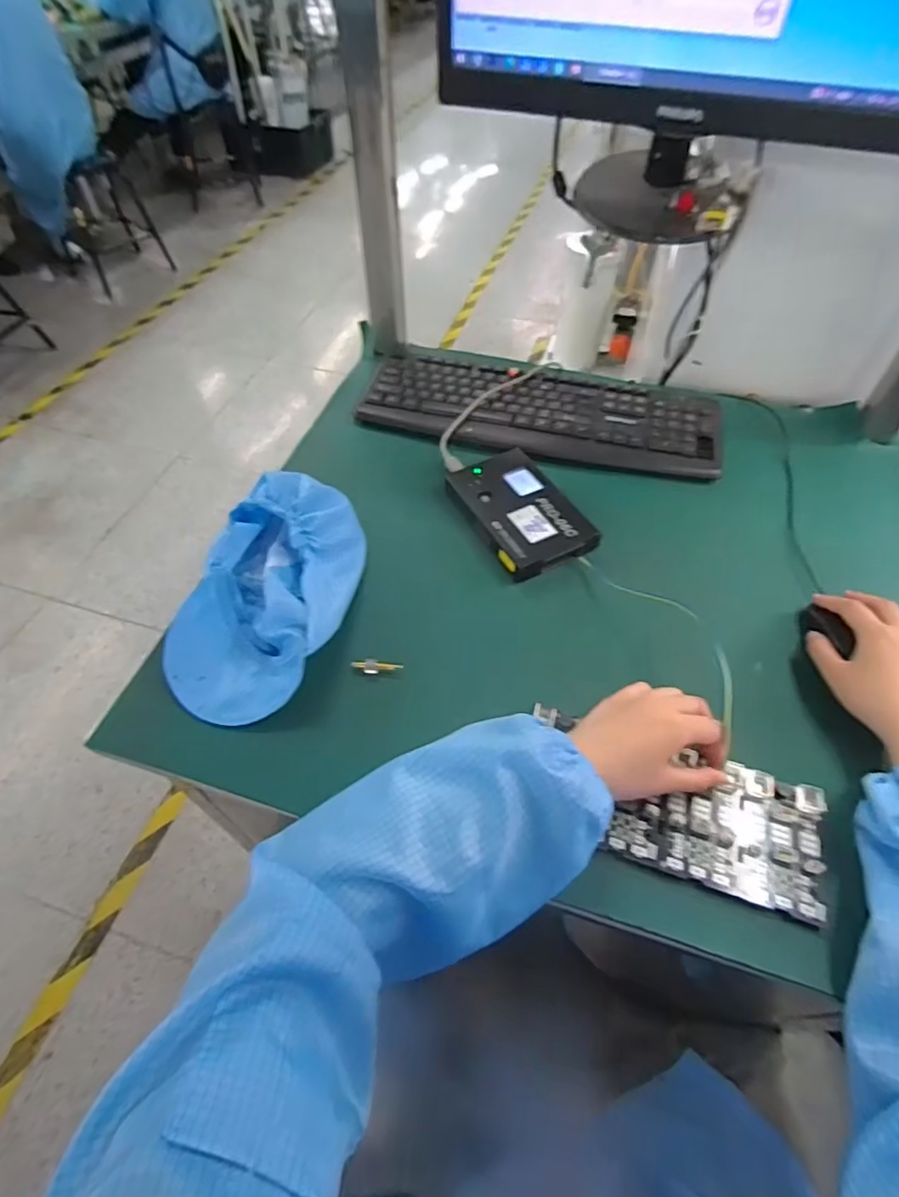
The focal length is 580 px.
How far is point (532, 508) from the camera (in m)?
0.611
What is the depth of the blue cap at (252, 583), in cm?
54.7
